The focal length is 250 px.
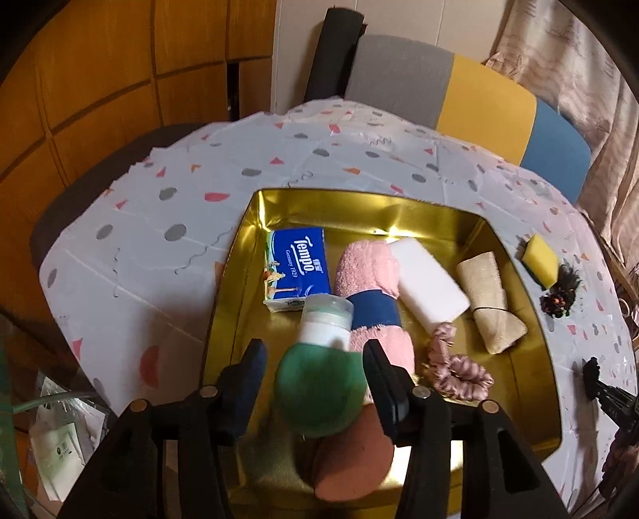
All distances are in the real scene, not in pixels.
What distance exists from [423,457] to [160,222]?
34.1 cm

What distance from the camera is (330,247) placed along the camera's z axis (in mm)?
256

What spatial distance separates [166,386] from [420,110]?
1.043m

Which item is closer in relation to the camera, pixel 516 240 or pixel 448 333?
pixel 448 333

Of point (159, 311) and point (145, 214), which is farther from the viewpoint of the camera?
point (145, 214)

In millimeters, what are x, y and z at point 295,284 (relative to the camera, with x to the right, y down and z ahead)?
(-14, 5, 191)

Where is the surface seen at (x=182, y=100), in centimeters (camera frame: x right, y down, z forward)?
(-47.7, -64.8, 62.0)

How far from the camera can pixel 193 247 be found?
0.246m

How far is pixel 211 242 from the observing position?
25.2cm

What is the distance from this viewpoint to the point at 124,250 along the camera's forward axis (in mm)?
236

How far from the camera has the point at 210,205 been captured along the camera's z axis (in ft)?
0.950

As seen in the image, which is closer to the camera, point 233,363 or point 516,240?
point 233,363

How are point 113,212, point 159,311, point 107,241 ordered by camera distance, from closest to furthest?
point 159,311 → point 107,241 → point 113,212

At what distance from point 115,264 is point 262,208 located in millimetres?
192

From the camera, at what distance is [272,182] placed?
32.5cm

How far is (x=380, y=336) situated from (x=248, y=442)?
0.395ft

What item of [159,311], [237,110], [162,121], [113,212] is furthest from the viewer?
[237,110]

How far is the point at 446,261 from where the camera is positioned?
0.857 ft

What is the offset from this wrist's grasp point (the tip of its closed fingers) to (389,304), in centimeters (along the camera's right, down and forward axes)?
(5.5, -1.6, 4.3)

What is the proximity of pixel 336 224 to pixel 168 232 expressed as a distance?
20.4cm

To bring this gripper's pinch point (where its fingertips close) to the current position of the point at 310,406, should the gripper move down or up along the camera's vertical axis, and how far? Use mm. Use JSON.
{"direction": "down", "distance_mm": 36}

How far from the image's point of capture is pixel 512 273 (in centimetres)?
19.8

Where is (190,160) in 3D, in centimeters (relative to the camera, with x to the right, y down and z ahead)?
(-21.9, -21.0, 35.9)

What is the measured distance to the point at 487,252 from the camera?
21.8cm

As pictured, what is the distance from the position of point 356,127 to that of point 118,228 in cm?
51.1

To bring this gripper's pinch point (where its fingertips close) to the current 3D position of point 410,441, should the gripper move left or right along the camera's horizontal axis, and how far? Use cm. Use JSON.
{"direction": "right", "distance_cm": 3.2}

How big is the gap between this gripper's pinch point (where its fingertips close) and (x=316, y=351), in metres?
0.013
